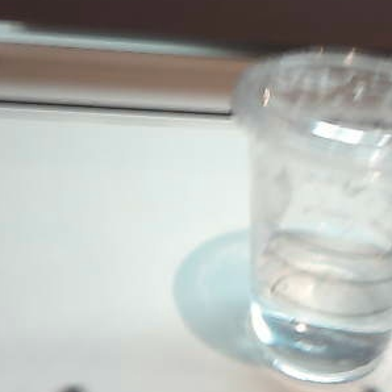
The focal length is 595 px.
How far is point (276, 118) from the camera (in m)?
0.202
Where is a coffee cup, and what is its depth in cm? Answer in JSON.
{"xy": [355, 211], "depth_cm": 20.8}
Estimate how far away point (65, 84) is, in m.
0.517
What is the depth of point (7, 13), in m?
0.561
